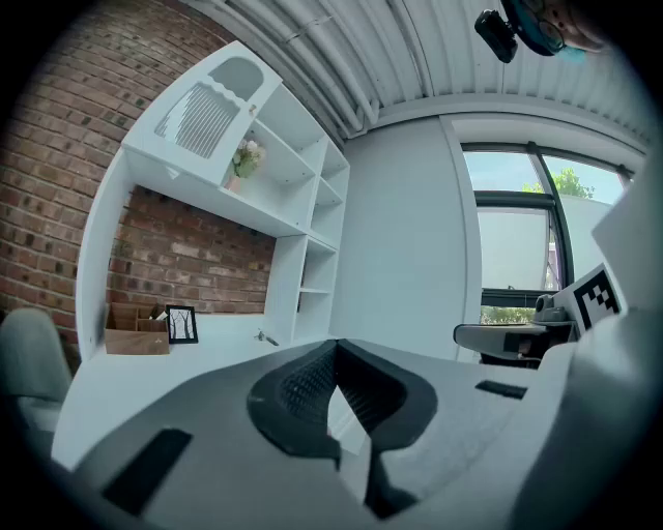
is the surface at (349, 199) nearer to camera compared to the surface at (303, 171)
No
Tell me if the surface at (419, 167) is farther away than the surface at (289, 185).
Yes
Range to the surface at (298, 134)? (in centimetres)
74.9
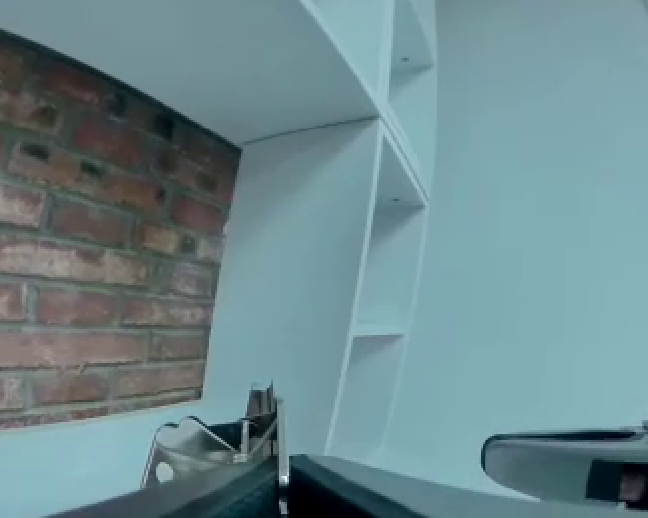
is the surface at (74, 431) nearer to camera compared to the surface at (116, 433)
Yes
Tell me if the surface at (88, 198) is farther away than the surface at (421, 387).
No
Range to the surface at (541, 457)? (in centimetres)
11.6
